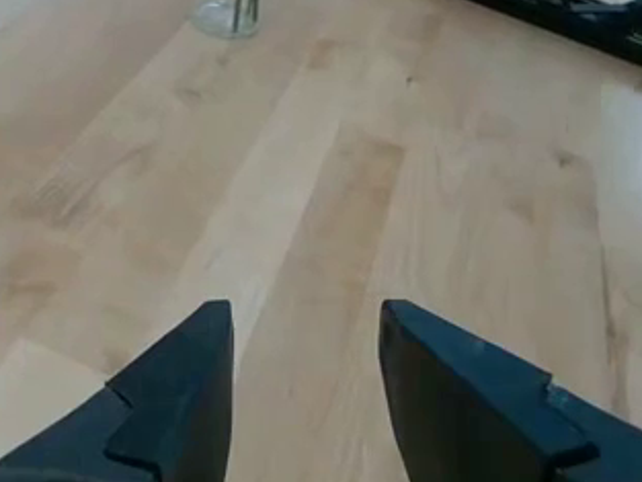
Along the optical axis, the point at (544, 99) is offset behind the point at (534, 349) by 0.202m.
